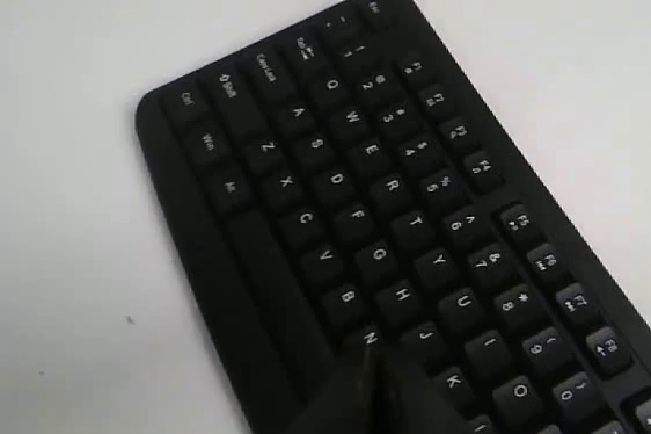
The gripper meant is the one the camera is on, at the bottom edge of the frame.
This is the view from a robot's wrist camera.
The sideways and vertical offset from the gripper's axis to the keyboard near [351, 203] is 8 millimetres to the left and 12 millimetres up.
